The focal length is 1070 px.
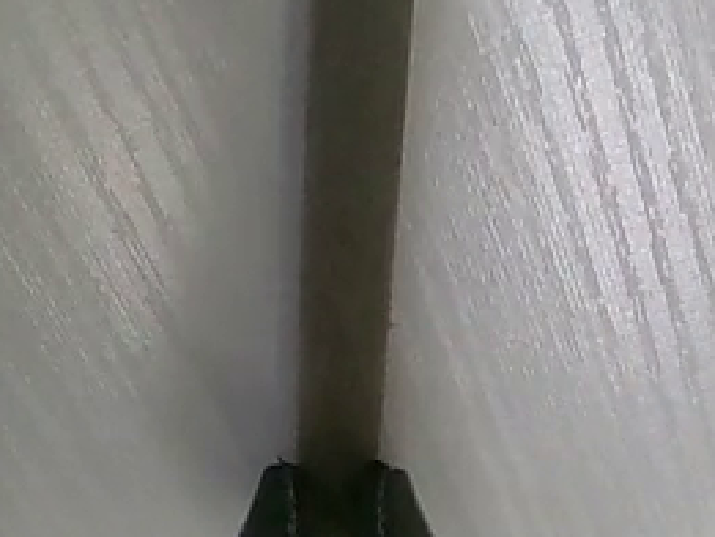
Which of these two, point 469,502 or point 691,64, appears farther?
point 469,502

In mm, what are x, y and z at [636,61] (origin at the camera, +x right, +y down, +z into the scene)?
(32, -23, 123)

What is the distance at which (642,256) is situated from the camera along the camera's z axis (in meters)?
0.132

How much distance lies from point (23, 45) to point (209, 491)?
6.2 cm

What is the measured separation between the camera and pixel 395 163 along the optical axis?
127mm

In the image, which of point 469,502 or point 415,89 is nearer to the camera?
point 415,89

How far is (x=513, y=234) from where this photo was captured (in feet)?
0.430

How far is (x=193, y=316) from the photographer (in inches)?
5.30

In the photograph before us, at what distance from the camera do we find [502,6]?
12.1 cm

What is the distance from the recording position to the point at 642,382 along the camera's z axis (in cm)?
13.9

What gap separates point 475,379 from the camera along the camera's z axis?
0.454ft

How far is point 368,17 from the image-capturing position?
0.121 m

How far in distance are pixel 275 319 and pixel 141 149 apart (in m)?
0.027

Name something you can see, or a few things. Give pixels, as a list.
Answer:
- hanger [365,105]

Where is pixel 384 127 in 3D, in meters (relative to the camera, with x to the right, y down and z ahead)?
(0.003, -0.016, 0.126)

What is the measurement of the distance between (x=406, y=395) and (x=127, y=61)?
0.054m
